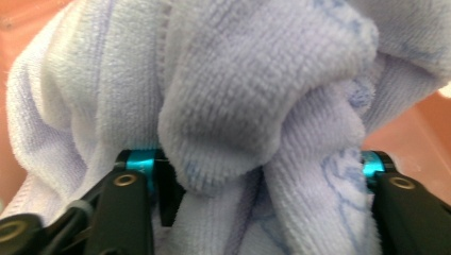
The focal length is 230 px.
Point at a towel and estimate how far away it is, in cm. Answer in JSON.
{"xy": [239, 106], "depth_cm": 5.6}
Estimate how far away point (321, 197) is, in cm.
6.2
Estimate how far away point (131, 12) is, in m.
0.07
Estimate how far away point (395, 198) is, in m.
0.07
